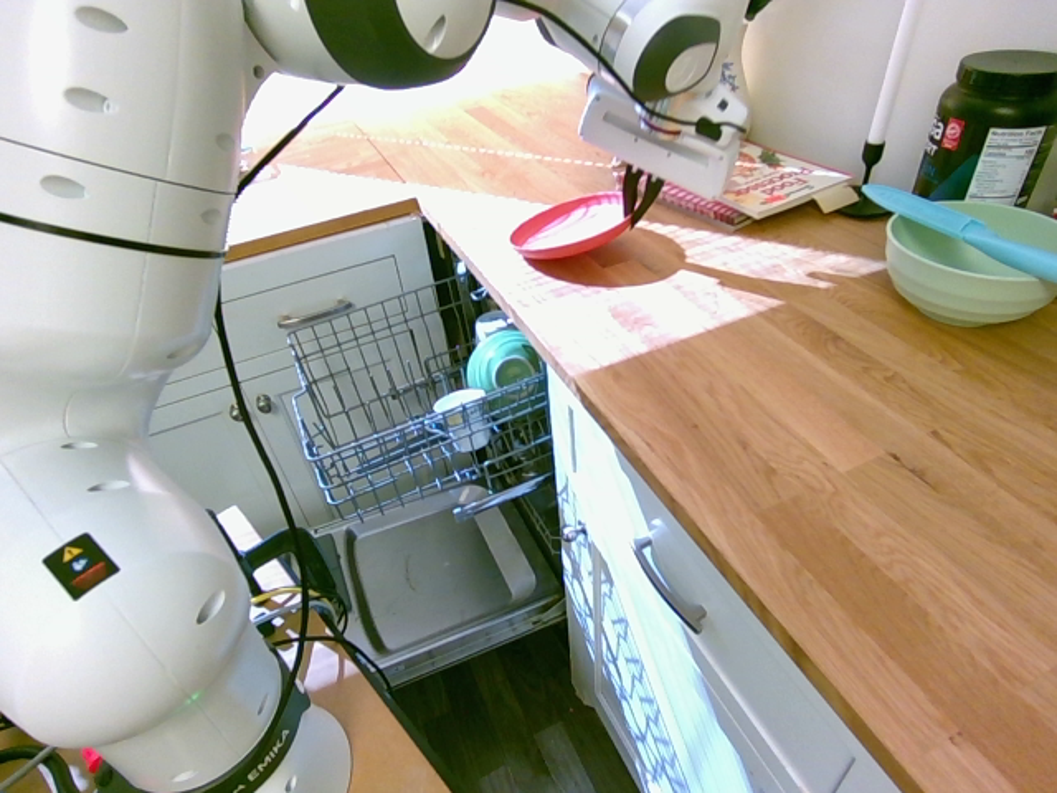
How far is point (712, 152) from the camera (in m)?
0.751
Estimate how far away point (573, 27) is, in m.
0.631
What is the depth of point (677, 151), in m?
0.772
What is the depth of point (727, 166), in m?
0.748
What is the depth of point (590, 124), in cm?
80.8
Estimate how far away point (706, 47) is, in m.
0.617
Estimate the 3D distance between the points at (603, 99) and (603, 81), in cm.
2.1
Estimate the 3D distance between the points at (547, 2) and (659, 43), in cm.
18.8
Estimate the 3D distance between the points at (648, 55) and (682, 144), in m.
0.187
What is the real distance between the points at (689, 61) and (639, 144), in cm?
17.6
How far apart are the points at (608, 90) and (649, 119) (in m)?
0.064
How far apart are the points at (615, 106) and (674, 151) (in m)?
0.089
